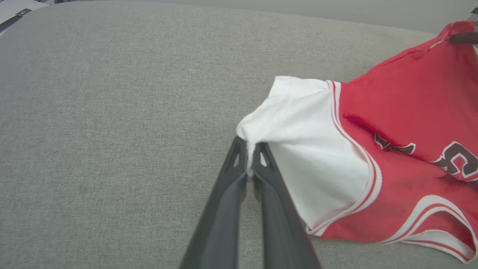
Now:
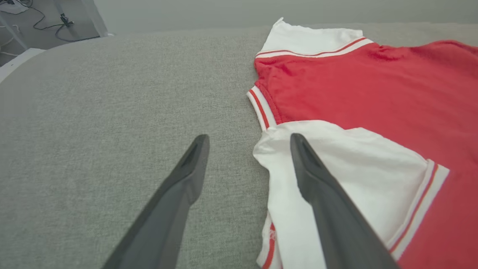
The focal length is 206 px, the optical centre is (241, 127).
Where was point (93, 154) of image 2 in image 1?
[105, 102]
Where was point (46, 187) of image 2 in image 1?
[69, 123]
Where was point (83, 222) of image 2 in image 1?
[101, 148]
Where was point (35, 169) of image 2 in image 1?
[58, 109]
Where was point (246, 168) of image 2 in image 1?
[220, 123]
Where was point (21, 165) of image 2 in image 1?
[45, 105]
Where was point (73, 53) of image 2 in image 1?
[76, 13]
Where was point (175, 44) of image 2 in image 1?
[170, 18]
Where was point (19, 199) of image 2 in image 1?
[47, 130]
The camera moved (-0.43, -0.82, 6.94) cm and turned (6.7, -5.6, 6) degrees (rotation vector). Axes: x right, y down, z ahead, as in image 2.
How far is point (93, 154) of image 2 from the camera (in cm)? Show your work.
Same point in image 1: (105, 102)
Lens distortion: small
With the camera's turn undone = (105, 102) rotated by (-6.7, 5.6, -6) degrees = (132, 139)
Disparity in x = 132 - 93 = 39 px
Pixels from centre = 132 - 241 = -109 px
Depth = (focal length · move right - pixels from centre · move ahead) / disparity = (206 · (-0.43) - (-109) · 6.94) / 39 = (-88.58 - (-756.46)) / 39 = 667.88 / 39 = 17.1 cm
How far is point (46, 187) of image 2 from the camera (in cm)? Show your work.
Same point in image 1: (69, 123)
Lens distortion: too large to triangulate
Depth by eye ≈ 15.2 cm
